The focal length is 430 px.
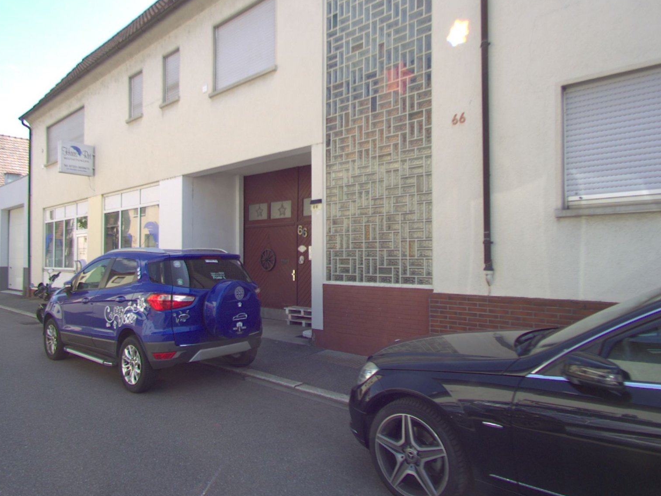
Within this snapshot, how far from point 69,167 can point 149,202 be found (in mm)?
3487

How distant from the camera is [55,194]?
14807 millimetres

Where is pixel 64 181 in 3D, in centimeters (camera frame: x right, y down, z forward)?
(-911, -220, 1427)

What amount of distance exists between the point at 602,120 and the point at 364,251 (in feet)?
10.9

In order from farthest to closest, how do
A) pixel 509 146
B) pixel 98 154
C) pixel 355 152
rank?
pixel 98 154
pixel 355 152
pixel 509 146

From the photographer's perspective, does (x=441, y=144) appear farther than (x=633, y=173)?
Yes

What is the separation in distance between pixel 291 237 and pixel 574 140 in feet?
20.6

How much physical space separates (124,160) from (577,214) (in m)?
10.8

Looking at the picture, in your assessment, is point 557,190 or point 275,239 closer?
point 557,190

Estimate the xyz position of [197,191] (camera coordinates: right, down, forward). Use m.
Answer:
(-3.14, -1.28, 10.06)

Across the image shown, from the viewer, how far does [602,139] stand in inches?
189

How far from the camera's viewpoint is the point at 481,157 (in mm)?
5503

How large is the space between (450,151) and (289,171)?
508 centimetres

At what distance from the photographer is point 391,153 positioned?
653cm

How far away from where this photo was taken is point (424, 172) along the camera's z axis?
6046 millimetres

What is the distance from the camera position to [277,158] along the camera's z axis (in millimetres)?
8692

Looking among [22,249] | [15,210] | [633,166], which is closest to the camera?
[633,166]

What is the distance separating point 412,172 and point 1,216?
20.7 meters

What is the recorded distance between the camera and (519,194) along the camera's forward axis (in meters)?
5.25

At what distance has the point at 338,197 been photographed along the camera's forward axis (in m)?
6.95

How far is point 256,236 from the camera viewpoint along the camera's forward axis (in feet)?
35.6

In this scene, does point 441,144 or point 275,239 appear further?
point 275,239

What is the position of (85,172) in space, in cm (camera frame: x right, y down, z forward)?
(-734, -219, 1252)
